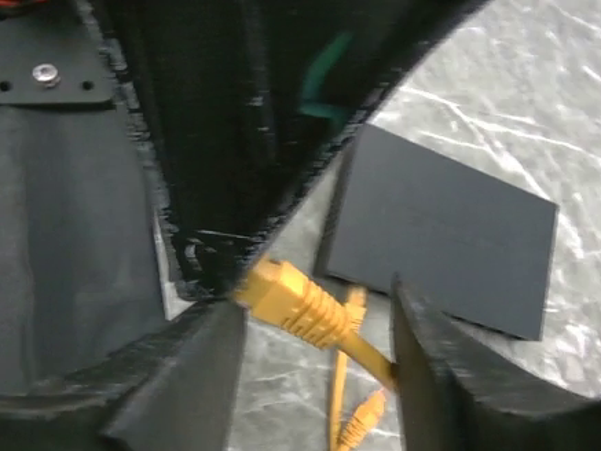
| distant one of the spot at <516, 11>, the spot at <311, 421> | The spot at <516, 11> |
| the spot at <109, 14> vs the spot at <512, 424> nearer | The spot at <512, 424> |
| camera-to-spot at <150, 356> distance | 9.1 centimeters |
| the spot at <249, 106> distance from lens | 10.3 centimeters |
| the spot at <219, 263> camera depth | 11.8 centimeters |
